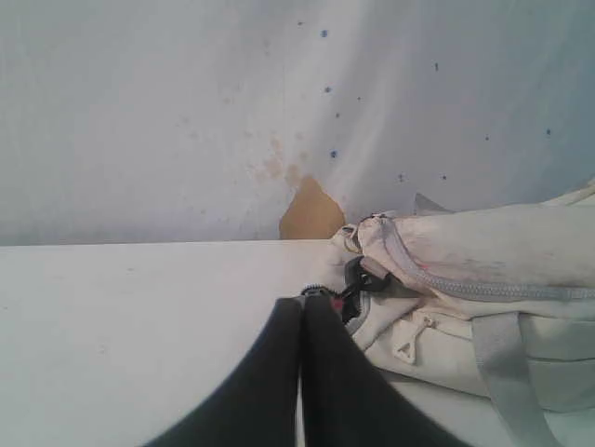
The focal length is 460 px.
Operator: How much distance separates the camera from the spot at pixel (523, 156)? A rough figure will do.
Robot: 741 mm
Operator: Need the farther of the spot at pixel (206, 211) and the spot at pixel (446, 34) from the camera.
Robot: the spot at pixel (206, 211)
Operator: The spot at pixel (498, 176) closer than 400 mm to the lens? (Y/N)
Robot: N
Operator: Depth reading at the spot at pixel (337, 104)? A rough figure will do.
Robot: 718 mm
